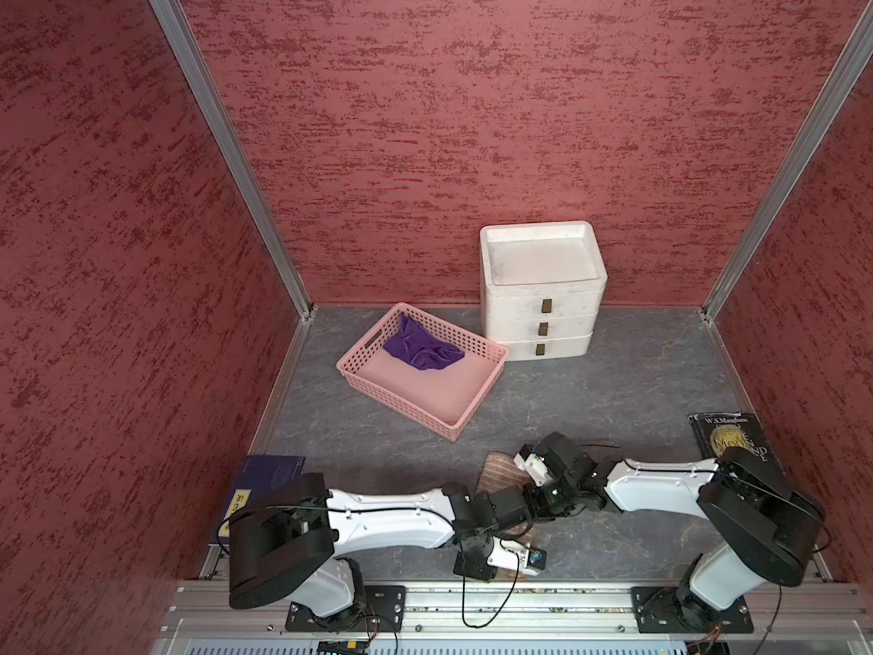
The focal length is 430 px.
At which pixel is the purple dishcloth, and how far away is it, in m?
(414, 345), 1.100 m
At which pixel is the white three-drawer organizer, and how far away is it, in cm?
(539, 310), 97.7 cm
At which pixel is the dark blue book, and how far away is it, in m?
(279, 472), 0.910 m
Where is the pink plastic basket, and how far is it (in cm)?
(445, 400), 103.9 cm
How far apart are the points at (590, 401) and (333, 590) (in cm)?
68.2
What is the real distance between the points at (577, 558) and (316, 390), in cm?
70.9
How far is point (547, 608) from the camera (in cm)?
77.1
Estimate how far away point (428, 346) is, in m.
1.10
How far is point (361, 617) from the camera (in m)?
0.73
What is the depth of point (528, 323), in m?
1.01
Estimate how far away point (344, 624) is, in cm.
65.4
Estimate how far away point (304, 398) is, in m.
1.04
